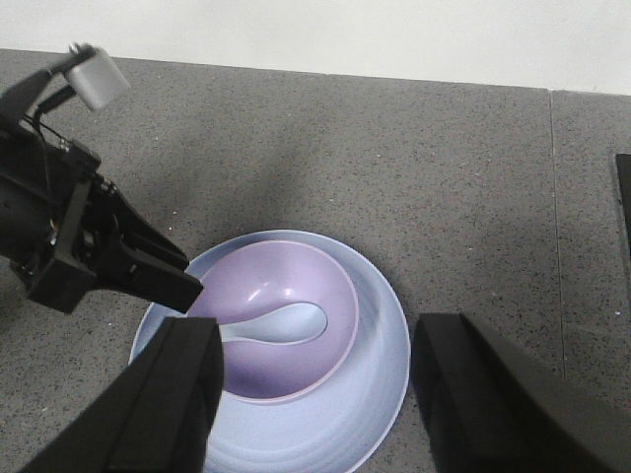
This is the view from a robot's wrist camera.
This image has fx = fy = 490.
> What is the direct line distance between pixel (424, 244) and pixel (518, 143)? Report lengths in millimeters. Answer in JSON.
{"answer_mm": 173}
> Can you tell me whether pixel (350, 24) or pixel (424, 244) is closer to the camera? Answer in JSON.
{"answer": "pixel (424, 244)"}
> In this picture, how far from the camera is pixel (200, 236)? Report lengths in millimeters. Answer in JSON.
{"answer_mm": 494}
